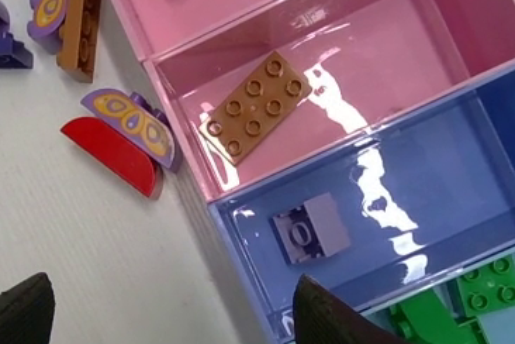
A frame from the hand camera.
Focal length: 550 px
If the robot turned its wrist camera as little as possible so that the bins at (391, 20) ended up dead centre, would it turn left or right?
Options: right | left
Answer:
right
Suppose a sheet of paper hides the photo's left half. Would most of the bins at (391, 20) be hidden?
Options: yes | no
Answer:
no
